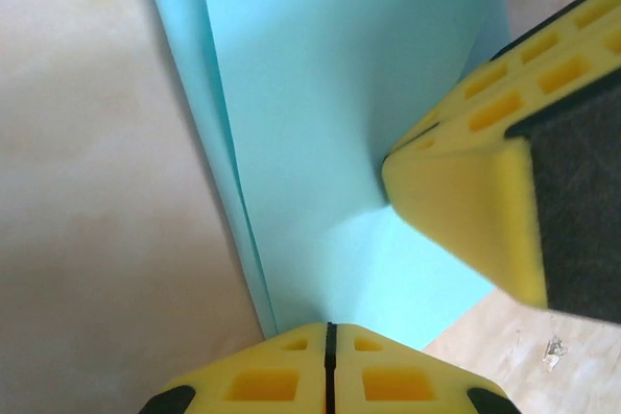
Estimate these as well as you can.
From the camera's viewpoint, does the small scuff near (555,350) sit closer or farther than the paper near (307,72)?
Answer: Farther.
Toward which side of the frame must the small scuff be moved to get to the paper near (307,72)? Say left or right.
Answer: Left.
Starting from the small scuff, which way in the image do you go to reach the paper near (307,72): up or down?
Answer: Up.
